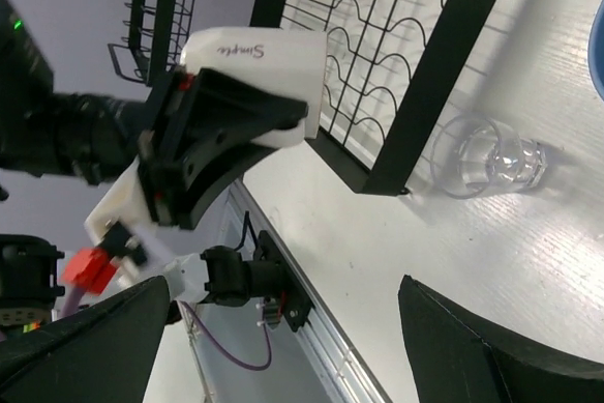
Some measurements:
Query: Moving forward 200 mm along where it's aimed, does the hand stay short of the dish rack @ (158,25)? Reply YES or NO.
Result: YES
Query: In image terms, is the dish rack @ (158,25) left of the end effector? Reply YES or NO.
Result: YES
